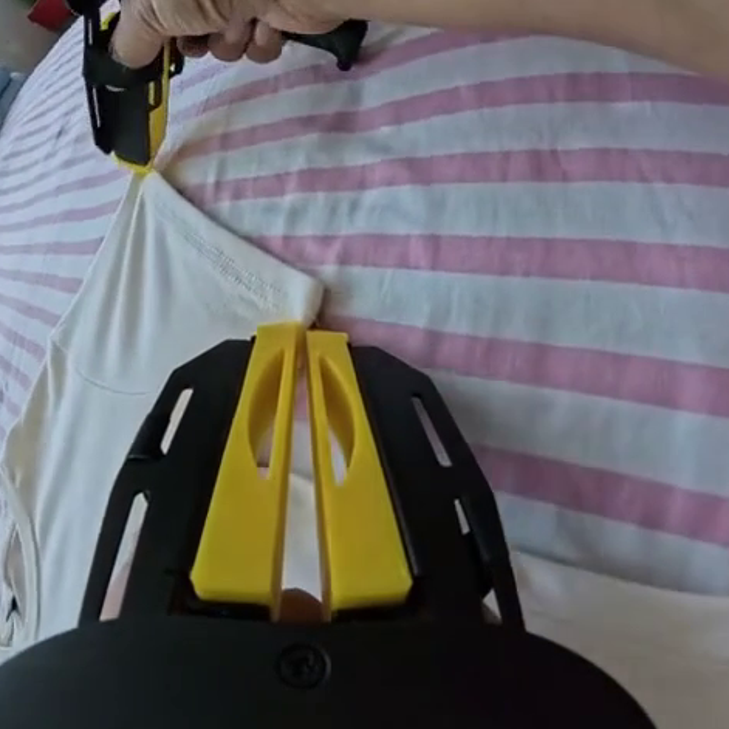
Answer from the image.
Between the spot at x=177, y=138 and the spot at x=31, y=22, the one that comes first in depth is the spot at x=177, y=138.
Relative to the camera, the spot at x=381, y=571 sits at a depth of 3 in.
The spot at x=359, y=338 sits 8 in from the camera.
Between the spot at x=384, y=605 and the spot at x=562, y=178, the lens is nearest to the spot at x=384, y=605.
The distance from the camera to the spot at x=426, y=684 is 2 in.
